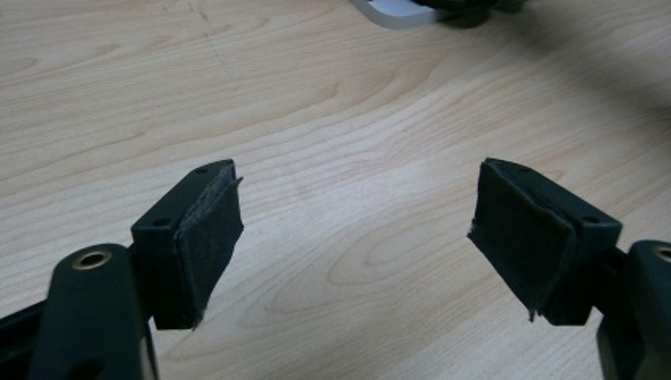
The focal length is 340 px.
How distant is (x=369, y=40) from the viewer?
0.292m

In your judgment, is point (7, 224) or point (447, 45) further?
point (447, 45)

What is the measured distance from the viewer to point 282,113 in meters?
0.231

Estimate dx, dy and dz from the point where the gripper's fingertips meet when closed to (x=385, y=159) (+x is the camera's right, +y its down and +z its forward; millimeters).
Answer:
(27, -15, 110)

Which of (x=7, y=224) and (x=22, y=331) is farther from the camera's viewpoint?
(x=7, y=224)

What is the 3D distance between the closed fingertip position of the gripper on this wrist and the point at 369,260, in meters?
0.081

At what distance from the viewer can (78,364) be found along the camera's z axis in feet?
0.157

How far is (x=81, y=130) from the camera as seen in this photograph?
0.203 meters

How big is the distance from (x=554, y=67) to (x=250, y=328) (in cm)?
32.7

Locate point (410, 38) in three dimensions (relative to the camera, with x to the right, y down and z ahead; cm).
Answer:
(6.6, -13.4, 30.2)

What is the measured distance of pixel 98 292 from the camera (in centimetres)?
6.1

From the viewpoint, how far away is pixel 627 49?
1.110ft

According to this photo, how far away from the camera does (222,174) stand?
3.83 inches

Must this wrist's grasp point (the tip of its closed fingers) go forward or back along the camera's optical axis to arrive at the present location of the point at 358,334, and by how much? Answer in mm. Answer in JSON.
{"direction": "forward", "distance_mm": 48}

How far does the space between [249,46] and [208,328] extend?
0.687 ft

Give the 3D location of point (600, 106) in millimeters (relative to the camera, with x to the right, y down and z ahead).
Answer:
(216, -68, 278)

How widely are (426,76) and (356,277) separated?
179 millimetres

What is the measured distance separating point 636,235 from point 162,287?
10.16 inches

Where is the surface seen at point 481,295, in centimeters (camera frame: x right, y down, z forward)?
(7.4, 5.3, 17.3)

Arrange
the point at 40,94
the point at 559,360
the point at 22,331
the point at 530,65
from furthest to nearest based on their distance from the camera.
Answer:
the point at 530,65
the point at 40,94
the point at 559,360
the point at 22,331

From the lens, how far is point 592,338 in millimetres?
168

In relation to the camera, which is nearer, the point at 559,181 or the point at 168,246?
the point at 168,246

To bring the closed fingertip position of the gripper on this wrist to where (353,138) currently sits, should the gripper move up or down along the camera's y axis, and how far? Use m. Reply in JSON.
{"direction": "up", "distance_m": 0.029}

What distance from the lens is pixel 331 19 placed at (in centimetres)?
30.4

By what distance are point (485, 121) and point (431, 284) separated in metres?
0.139

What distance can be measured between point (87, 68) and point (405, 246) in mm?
241

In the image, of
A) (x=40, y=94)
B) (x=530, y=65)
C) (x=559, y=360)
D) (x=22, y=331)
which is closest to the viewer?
(x=22, y=331)
